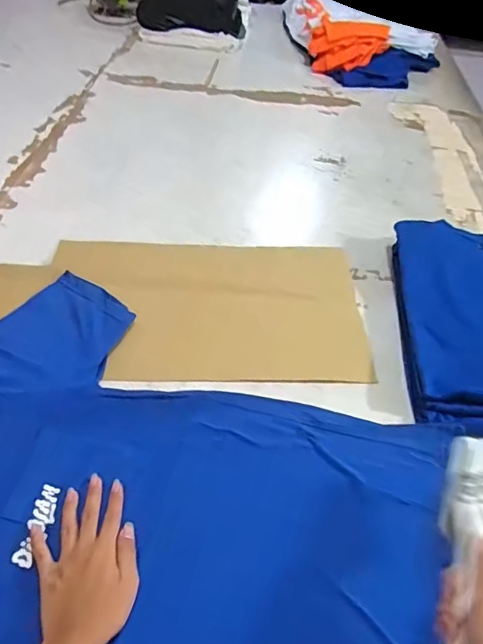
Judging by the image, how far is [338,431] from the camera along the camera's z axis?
22.17 inches

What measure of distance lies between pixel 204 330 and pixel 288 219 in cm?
33.5

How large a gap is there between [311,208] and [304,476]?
0.538 m

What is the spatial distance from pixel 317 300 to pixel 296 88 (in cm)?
82.5

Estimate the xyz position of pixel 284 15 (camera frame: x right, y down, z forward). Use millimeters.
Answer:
(149, -1059, 1653)

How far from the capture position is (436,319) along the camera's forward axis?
64.0 cm

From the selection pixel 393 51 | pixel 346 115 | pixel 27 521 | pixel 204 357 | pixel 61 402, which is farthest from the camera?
pixel 393 51

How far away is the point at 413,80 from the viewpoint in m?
1.325

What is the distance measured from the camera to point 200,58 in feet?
4.414

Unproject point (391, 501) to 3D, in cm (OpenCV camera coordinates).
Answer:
(15.8, 19.0, 50.7)

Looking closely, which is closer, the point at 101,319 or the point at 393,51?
the point at 101,319

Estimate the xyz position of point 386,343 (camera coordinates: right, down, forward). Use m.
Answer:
(0.200, 0.030, 0.660)

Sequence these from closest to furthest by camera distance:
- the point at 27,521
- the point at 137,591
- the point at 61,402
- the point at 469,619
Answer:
the point at 469,619 → the point at 137,591 → the point at 27,521 → the point at 61,402

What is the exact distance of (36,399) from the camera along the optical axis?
551 mm

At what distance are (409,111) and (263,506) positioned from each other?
109.9 cm

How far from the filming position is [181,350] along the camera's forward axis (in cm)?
61.5

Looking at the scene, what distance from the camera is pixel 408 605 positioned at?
433 mm

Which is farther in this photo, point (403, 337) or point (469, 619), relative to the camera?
point (403, 337)

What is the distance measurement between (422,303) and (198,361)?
31.7 cm

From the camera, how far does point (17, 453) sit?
50.7 cm

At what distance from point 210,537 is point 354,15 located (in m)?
1.685

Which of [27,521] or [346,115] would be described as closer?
[27,521]

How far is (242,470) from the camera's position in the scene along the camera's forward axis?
1.699 feet
